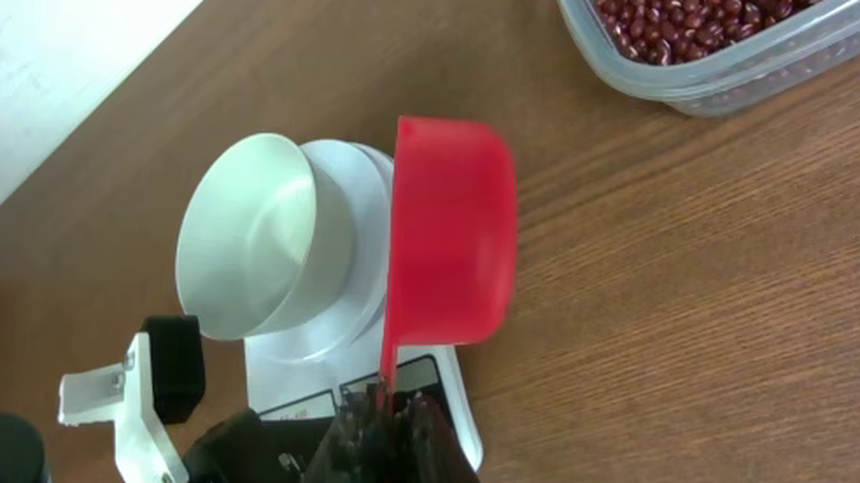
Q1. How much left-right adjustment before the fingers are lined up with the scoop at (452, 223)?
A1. 0.009 m to the right

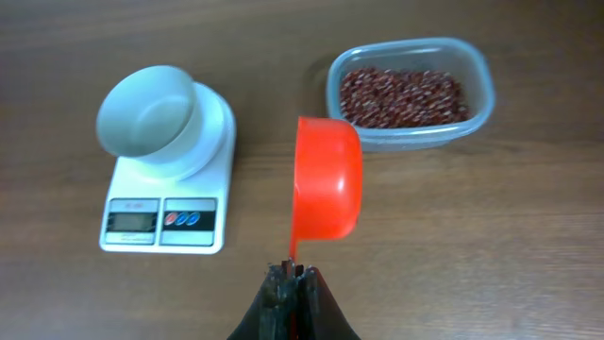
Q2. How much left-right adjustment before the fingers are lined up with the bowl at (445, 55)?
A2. 0.160 m to the right

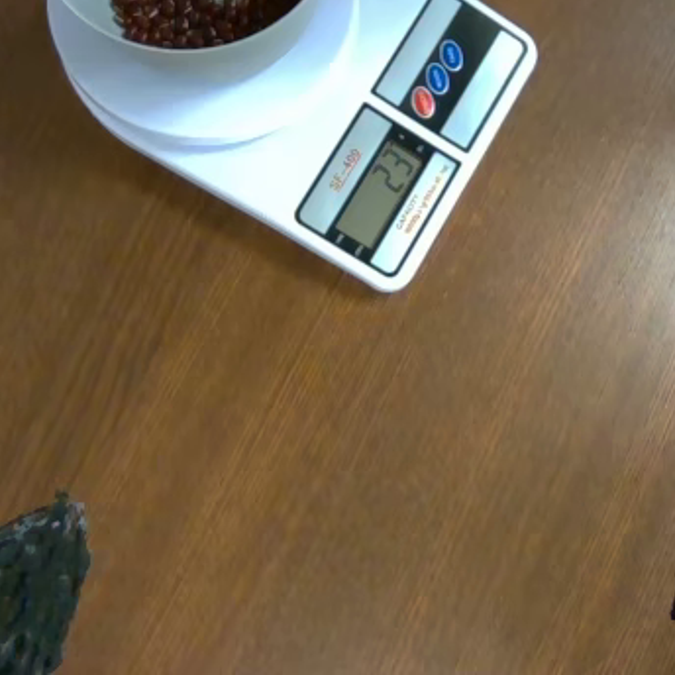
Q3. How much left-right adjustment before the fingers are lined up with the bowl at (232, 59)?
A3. 0.064 m to the left

